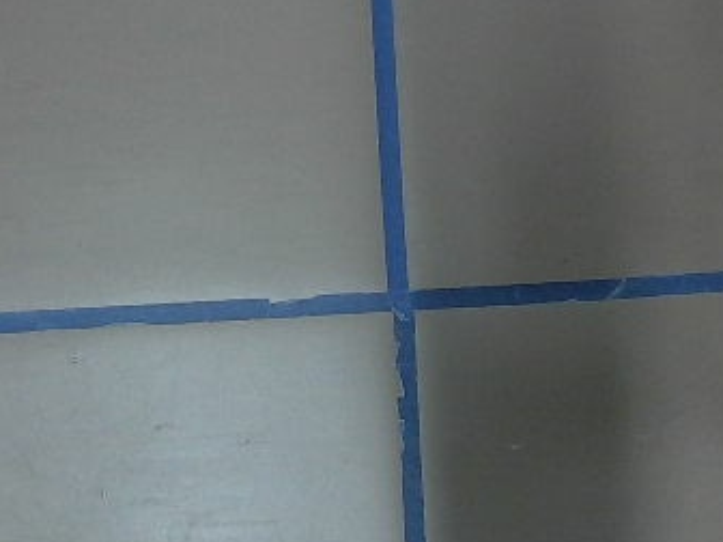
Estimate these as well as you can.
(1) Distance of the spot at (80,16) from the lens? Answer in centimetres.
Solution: 47.5 cm
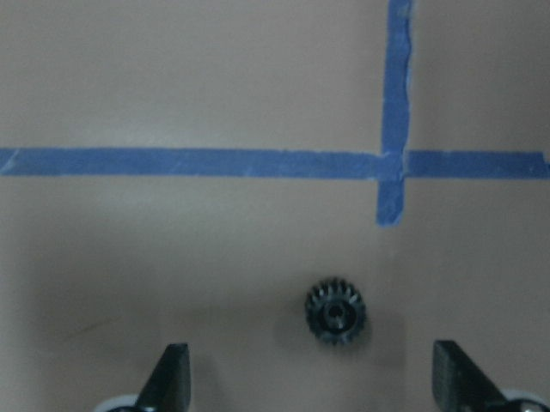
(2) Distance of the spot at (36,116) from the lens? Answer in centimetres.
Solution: 14.4 cm
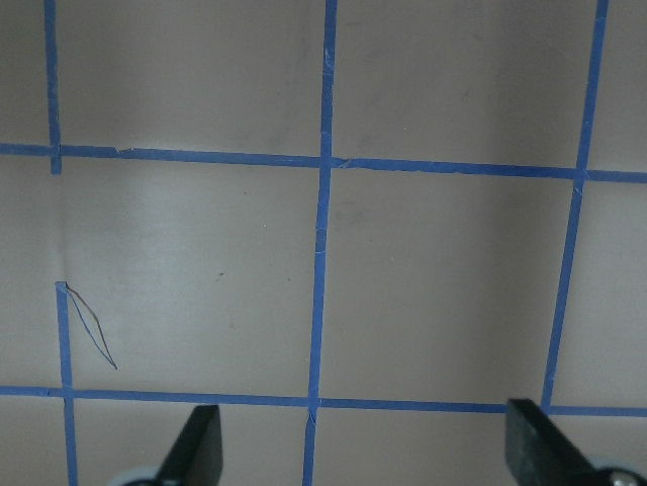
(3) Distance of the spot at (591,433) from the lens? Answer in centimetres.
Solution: 49.1 cm
